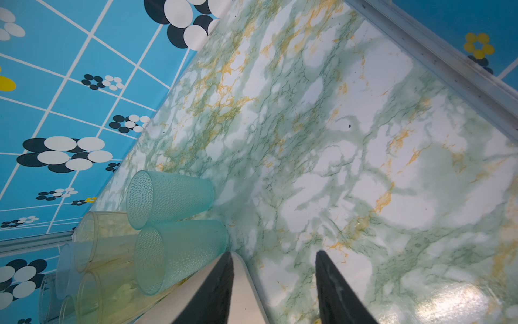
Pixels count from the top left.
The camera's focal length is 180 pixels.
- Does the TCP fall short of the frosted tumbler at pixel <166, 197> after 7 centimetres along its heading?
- Yep
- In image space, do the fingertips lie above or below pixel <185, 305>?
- In the image, the fingertips are above pixel <185, 305>.
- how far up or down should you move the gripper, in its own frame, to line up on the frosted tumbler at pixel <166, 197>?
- You'd move 78 millimetres down.
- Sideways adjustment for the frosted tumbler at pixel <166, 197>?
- From here, 151 millimetres to the left.
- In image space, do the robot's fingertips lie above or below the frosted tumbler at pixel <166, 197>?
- In the picture, the robot's fingertips are below the frosted tumbler at pixel <166, 197>.
